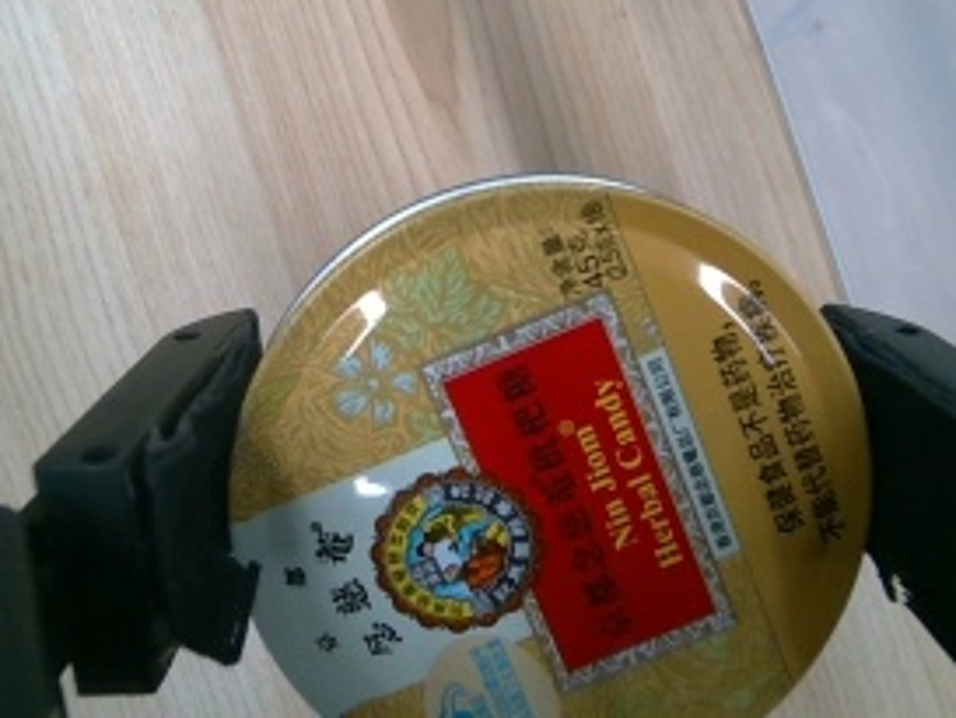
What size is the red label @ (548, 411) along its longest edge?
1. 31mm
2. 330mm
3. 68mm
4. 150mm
1
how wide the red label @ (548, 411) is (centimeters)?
1.3cm
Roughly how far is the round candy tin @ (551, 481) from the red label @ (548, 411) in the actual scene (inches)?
0.3in
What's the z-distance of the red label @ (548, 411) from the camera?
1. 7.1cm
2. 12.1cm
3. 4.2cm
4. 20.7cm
1
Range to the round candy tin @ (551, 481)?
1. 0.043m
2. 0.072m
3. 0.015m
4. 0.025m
2
